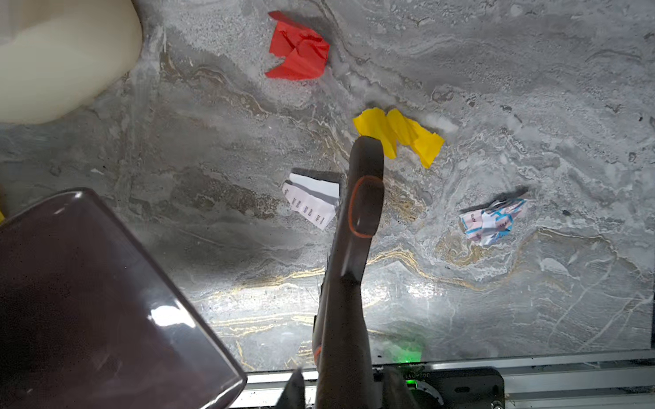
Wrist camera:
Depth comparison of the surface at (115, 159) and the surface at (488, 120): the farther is the surface at (115, 159).
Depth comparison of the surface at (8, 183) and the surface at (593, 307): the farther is the surface at (8, 183).
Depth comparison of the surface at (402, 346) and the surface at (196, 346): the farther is the surface at (402, 346).
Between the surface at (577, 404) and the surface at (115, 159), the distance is 570 mm.
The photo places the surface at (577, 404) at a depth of 296 mm.
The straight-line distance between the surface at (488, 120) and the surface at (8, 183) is 542 mm.
